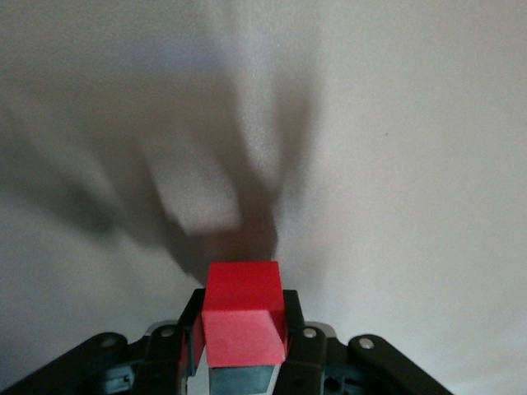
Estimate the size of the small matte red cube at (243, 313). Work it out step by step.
Actual size ≈ 4.8 cm
Opposite edges: (241, 261), (245, 365)
Apparent size = √((245 − 241)² + (365 − 261)²) = 104 px
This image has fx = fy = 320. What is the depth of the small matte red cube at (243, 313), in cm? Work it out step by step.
Depth = focal length × actual size ÷ apparent size = 320 × 4.8 ÷ 104 = 14.8 cm
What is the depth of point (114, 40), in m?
0.10
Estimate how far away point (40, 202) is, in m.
0.13
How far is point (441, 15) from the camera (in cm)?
11.6
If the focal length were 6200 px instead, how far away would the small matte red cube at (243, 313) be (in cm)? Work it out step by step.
Depth = focal length × actual size ÷ apparent size = 6200 × 4.8 ÷ 104 = 286.2 cm
